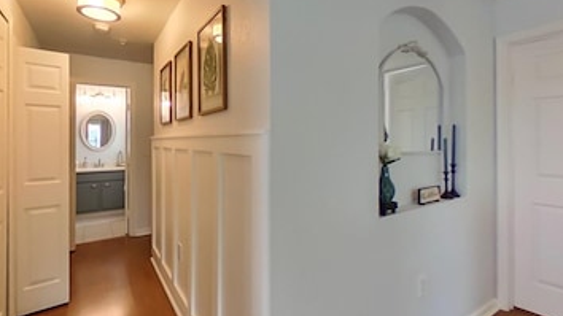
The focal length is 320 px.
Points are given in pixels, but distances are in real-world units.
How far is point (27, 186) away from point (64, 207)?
31 centimetres

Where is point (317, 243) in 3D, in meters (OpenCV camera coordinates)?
(0.16, 0.37, 1.44)

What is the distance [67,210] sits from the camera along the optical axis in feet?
9.20

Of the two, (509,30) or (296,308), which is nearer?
(296,308)

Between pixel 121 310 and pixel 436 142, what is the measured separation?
273cm

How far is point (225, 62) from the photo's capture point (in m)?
1.65

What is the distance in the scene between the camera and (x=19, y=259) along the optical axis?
260cm

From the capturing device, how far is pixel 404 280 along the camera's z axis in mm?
1834

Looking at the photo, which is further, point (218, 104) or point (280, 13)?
point (218, 104)

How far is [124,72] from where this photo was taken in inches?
177

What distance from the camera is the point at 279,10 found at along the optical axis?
4.16ft

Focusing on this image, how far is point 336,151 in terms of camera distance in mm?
1472

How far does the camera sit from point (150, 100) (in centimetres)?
472

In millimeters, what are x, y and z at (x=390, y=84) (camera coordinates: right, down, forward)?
(677, -461, 1945)

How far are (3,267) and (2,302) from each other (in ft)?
0.72

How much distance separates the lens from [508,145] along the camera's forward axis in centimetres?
243

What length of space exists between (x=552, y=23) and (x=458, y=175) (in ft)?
4.00

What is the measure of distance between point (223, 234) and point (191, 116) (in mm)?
938

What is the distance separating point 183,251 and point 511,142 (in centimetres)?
262

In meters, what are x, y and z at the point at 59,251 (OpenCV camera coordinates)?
(-1.81, 0.75, 2.80)

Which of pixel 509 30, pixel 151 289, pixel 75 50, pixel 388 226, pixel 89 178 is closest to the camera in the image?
pixel 388 226

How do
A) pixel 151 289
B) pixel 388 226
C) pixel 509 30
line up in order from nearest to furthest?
pixel 388 226, pixel 509 30, pixel 151 289

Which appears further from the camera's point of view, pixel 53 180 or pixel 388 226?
pixel 53 180
